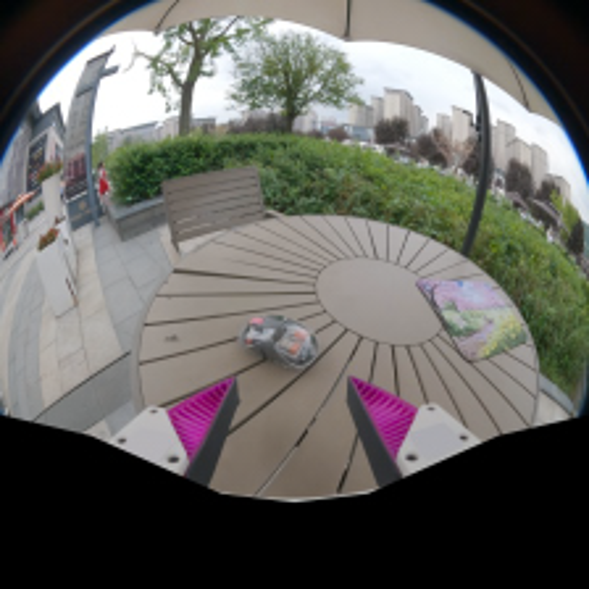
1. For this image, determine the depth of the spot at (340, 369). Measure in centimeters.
Depth: 26.9 cm.
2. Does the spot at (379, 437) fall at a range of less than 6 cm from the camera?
No
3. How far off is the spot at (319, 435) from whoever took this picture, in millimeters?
The spot at (319, 435) sits about 202 mm away.
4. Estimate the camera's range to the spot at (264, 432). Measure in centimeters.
The camera is 20.1 cm from the spot at (264, 432).
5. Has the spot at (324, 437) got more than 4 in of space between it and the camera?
Yes
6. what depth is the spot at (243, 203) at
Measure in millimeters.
It's 1078 mm away.
